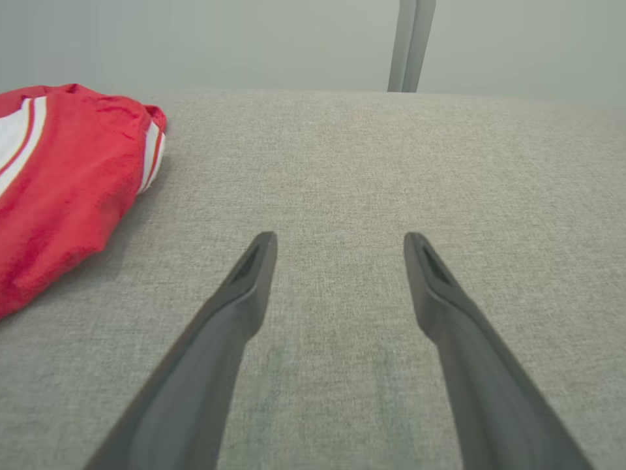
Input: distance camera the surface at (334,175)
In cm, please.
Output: 22.8 cm, roughly.
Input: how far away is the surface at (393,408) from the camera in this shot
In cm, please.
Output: 13.0 cm or so.
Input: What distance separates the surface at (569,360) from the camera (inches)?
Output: That's 5.5 in.
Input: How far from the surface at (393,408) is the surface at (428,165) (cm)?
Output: I get 17.5 cm.
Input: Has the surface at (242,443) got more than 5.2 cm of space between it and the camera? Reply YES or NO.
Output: YES.
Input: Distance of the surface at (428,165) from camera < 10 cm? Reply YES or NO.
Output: NO.
